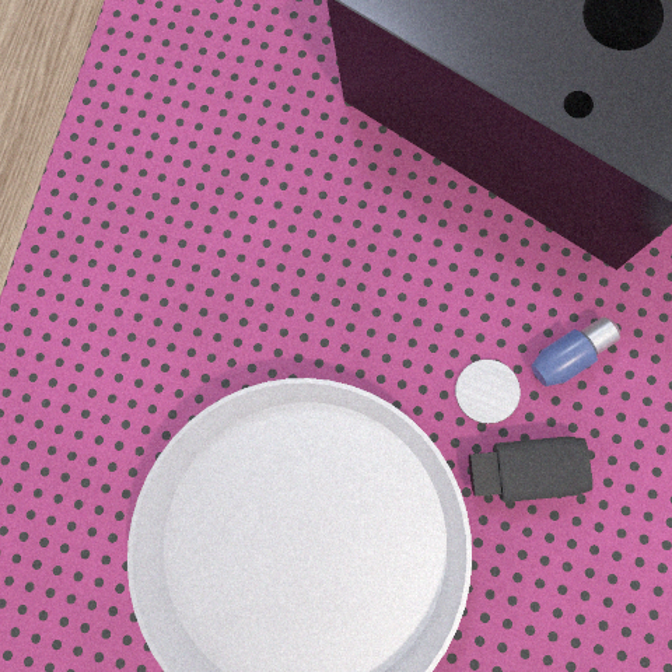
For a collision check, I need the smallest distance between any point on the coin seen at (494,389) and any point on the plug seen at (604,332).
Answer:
~7 mm
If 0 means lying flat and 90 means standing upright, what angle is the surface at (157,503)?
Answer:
~66 deg
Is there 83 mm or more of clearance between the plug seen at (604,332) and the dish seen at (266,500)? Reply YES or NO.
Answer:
NO
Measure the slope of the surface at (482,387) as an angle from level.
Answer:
~0 deg
